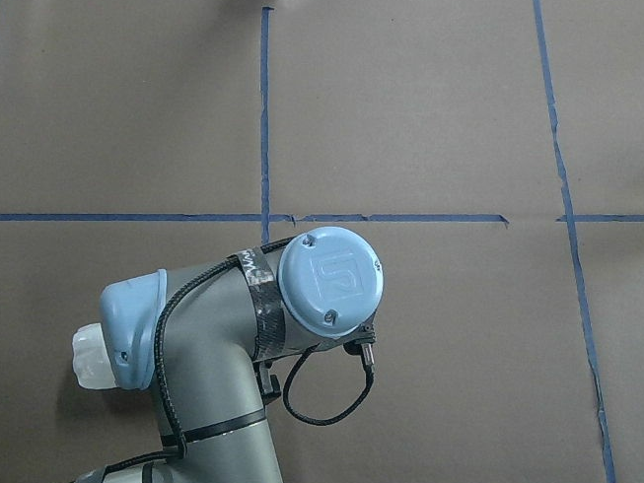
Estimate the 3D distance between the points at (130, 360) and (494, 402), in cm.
51.2
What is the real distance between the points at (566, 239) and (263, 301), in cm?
57.3
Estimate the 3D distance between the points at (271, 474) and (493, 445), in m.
0.420
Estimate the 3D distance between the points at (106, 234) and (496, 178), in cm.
52.3
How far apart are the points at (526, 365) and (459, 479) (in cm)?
16.2
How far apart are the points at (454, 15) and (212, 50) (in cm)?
36.2
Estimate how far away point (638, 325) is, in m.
0.850
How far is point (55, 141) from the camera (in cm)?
93.6
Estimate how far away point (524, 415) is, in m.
0.811
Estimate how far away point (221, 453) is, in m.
0.450
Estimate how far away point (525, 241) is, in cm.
89.1
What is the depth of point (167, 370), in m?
0.458
